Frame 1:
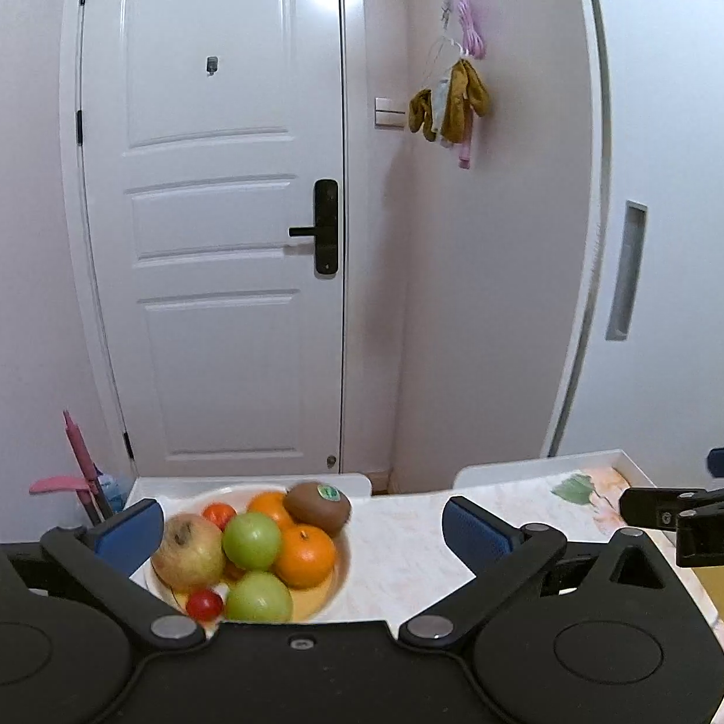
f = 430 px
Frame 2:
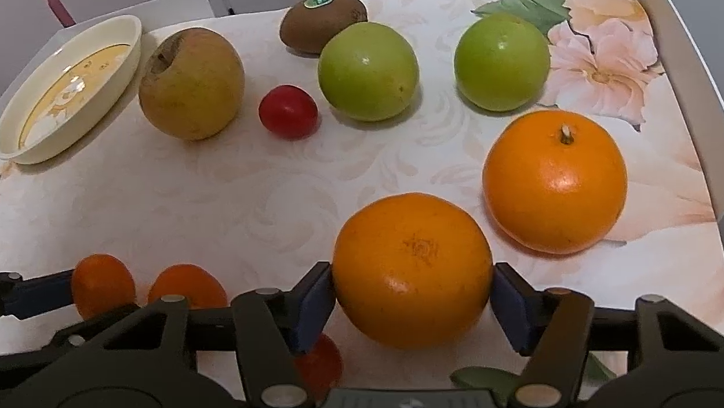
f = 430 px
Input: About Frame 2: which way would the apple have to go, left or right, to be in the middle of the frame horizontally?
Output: left
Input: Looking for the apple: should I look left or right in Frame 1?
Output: left
